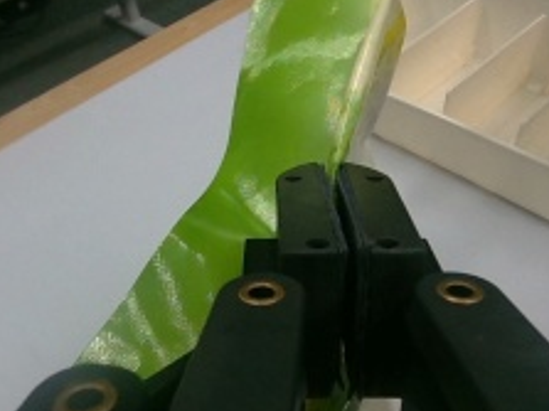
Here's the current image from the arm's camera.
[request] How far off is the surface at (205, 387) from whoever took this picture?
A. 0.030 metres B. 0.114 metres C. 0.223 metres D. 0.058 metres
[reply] D
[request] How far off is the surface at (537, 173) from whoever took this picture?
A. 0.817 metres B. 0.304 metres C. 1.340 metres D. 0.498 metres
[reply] B
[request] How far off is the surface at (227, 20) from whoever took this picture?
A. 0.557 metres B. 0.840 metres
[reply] A
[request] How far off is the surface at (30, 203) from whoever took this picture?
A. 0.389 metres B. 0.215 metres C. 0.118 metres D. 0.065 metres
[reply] A
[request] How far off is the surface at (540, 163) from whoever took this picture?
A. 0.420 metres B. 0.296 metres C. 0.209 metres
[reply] B
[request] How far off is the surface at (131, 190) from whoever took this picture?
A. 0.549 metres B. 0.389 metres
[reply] B
